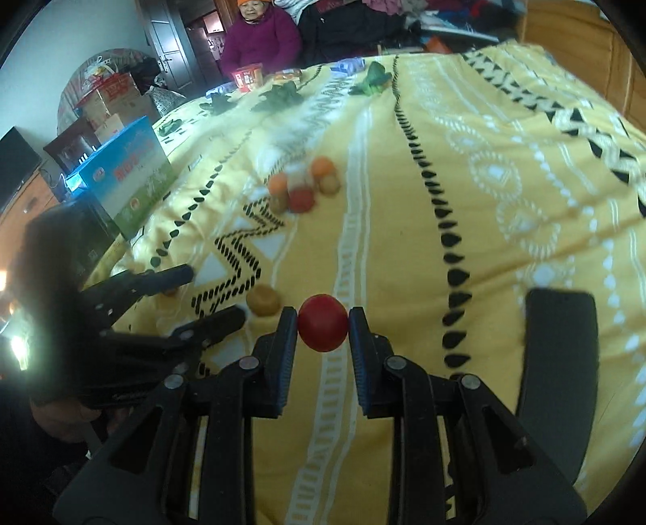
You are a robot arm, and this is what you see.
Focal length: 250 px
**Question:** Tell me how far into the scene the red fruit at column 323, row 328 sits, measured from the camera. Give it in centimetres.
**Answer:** I'd say 11.3 cm.

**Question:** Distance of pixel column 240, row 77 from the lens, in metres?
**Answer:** Estimated at 0.730 m.

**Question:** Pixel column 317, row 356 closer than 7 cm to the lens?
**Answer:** no

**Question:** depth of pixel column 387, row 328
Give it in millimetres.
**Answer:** 160 mm, roughly.

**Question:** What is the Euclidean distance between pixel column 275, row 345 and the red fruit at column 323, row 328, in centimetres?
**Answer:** Close to 2.9 cm.

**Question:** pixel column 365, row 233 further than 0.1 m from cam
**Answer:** yes

